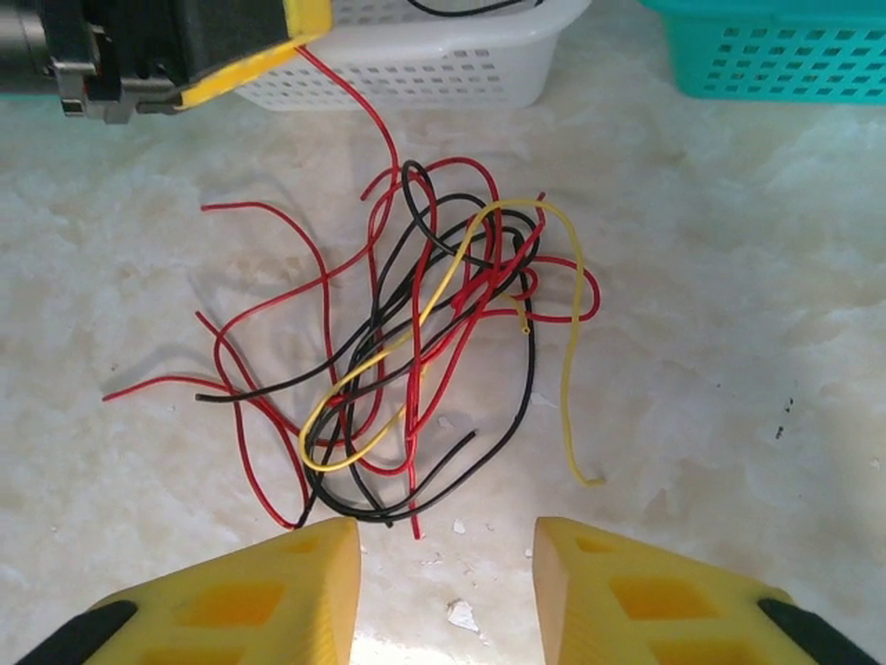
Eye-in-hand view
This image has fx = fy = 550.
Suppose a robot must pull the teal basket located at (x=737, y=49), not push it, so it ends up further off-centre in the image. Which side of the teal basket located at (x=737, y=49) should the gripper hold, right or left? right
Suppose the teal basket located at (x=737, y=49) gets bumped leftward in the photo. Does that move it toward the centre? yes
